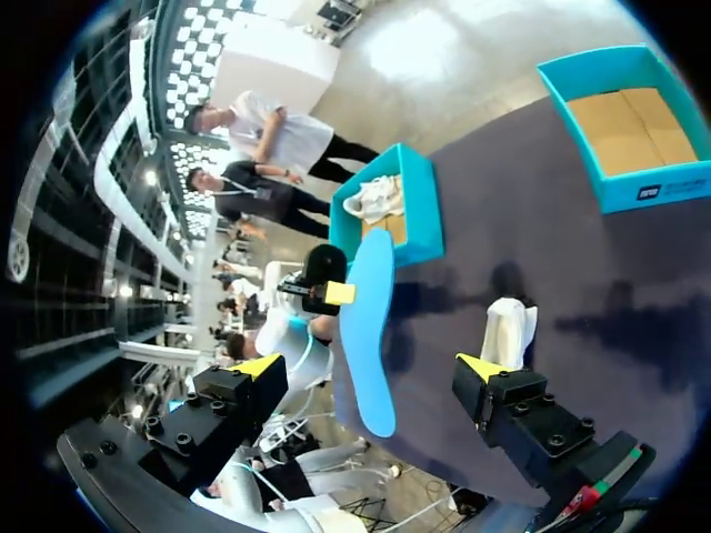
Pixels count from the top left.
I need to know: is the spot at pixel (427, 366) nearer the camera than the spot at pixel (551, 198) is?
a) Yes
b) No
=> b
What's the distance to the spot at pixel (182, 249) from the camera position?
a) 8.957 m
b) 15.077 m
c) 5.321 m
=> c
Estimate the distance between the camera and the spot at pixel (341, 428).
a) 1.115 m
b) 2.336 m
=> b
Which one is more distant from the lens: the spot at pixel (299, 345) or the spot at pixel (387, 399)?
a) the spot at pixel (299, 345)
b) the spot at pixel (387, 399)
=> a
how far away is the spot at pixel (278, 274) from the camera in this shot
a) 2.197 m
b) 1.445 m
c) 0.950 m
d) 0.625 m
=> a
